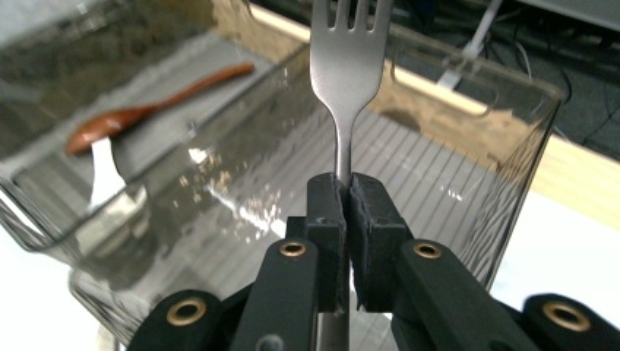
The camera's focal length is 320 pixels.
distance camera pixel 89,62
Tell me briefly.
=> Pixel 89,62 is at a depth of 29.5 cm.
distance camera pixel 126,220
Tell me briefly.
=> Pixel 126,220 is at a depth of 17.3 cm.
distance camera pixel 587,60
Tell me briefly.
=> Pixel 587,60 is at a depth of 136.8 cm.
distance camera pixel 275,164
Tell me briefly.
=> Pixel 275,164 is at a depth of 25.9 cm.
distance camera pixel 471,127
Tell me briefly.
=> Pixel 471,127 is at a depth of 25.9 cm.
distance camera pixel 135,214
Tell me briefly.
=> Pixel 135,214 is at a depth of 17.6 cm.
